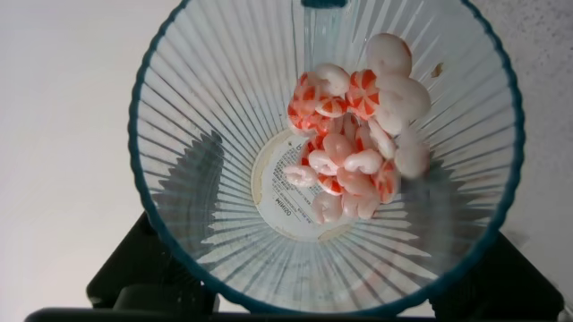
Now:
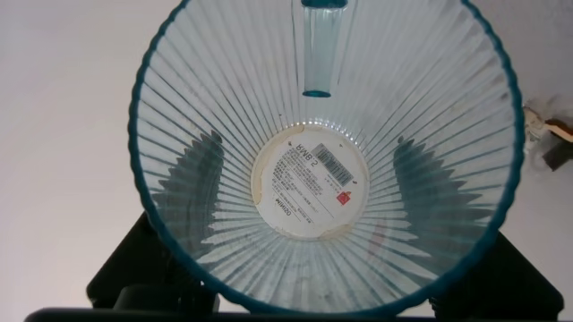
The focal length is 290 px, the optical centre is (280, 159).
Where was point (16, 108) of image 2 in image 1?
out of view
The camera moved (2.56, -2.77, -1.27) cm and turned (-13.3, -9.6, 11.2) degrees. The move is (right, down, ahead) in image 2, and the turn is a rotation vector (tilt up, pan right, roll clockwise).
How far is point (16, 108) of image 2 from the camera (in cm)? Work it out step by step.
Same point in image 1: out of view, so can't triangulate
Depth by eye ≈ 34.8 cm
